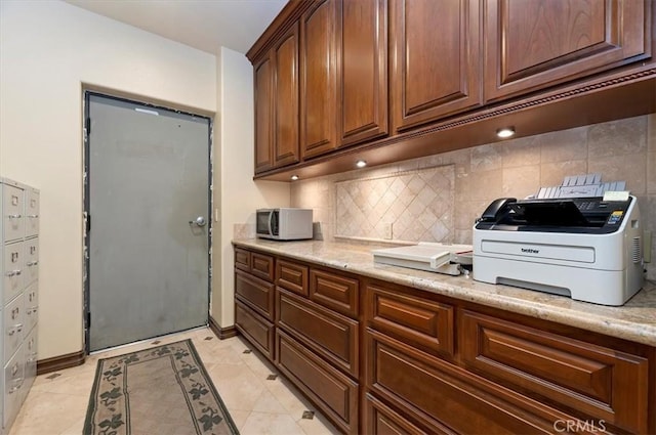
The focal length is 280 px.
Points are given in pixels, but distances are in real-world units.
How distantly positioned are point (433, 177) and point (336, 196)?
3.04ft

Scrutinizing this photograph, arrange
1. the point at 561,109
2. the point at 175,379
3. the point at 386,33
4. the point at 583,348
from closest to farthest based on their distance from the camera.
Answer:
the point at 583,348 → the point at 561,109 → the point at 386,33 → the point at 175,379

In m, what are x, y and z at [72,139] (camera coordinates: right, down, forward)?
(-1.93, -0.59, 2.14)

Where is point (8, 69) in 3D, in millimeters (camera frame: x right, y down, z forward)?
(-2174, -1012, 1931)

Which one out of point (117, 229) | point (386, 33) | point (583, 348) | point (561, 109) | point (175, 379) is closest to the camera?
point (583, 348)

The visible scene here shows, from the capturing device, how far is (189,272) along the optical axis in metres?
2.77

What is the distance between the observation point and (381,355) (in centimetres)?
119

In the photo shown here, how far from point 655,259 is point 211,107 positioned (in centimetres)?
313

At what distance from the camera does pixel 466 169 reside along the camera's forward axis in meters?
1.54

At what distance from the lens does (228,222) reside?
8.77 feet

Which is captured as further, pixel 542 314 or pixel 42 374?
pixel 42 374

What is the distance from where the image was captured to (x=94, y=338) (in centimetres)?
234

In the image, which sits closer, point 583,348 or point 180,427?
point 583,348

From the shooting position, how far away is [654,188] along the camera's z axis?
101 cm

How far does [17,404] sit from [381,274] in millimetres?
2169

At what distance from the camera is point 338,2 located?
172 centimetres

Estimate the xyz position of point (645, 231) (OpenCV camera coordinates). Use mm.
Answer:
(1149, 52, 1027)

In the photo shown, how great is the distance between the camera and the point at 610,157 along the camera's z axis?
3.59 ft

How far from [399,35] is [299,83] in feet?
3.05

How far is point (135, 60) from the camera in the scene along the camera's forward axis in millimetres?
2406

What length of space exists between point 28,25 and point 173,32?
0.93m

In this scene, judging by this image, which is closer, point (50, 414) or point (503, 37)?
point (503, 37)

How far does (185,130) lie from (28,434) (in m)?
2.34
